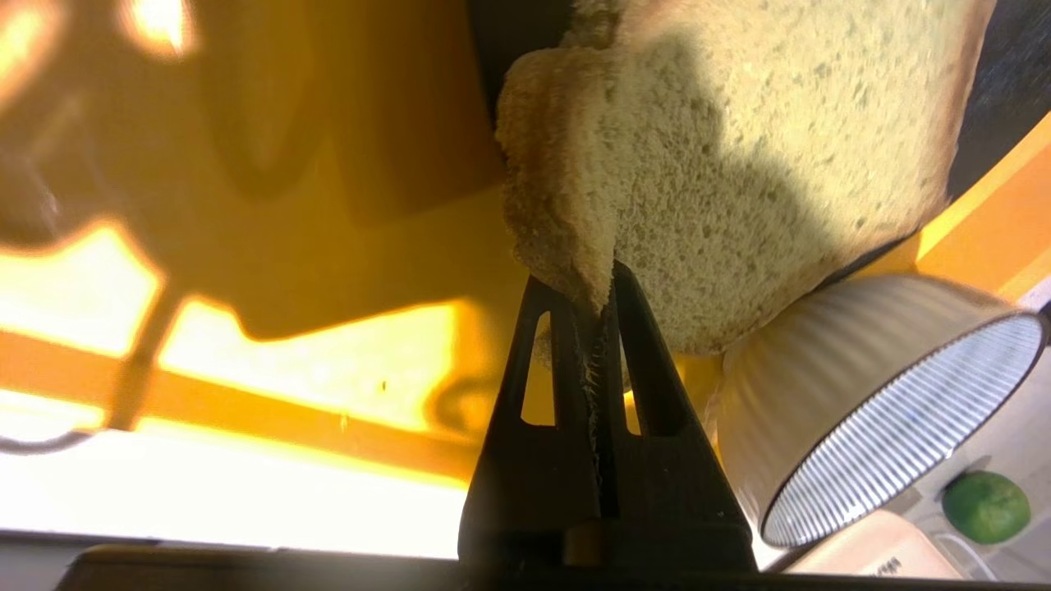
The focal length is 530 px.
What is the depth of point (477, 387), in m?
0.171
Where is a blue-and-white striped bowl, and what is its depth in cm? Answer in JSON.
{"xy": [887, 410], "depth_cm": 22.4}
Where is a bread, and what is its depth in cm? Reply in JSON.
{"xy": [738, 165], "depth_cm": 13.6}
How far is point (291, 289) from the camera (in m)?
0.124
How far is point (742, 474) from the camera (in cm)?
17.9
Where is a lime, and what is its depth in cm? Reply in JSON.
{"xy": [984, 506], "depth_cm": 50.5}
